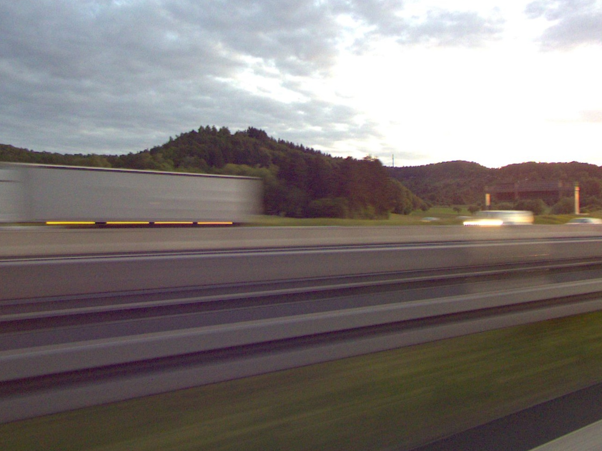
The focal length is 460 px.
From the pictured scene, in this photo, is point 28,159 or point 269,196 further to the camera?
point 269,196

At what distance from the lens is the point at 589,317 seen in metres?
5.73

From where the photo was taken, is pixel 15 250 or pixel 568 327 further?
pixel 15 250

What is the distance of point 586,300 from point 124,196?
78.9ft

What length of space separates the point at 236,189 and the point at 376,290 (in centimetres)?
2280

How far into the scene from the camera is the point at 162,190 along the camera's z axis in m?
26.4

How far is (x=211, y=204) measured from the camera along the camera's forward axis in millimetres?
28165

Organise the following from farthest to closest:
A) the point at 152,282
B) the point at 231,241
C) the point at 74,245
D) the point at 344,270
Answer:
1. the point at 231,241
2. the point at 74,245
3. the point at 344,270
4. the point at 152,282

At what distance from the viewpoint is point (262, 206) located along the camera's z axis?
3023cm

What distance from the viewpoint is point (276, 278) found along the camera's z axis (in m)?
3.19

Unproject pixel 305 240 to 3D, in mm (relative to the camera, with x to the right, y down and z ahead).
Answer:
(157, 674, 21870)

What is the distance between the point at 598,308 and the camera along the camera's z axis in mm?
5505

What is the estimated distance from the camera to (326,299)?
6432 mm

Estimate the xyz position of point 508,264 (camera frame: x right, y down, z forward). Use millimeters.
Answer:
(2215, 404, 5073)

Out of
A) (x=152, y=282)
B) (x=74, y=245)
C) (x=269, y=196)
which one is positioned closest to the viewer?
(x=152, y=282)

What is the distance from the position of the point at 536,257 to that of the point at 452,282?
371 cm

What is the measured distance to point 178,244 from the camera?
60.1 feet

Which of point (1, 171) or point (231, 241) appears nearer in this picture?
point (231, 241)

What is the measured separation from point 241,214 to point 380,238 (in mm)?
9516

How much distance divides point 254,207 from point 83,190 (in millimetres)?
10460

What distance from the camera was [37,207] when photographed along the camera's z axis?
22.8m

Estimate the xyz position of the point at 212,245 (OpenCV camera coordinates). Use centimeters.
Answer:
(-376, 81, 1909)

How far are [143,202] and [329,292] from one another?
2171 centimetres
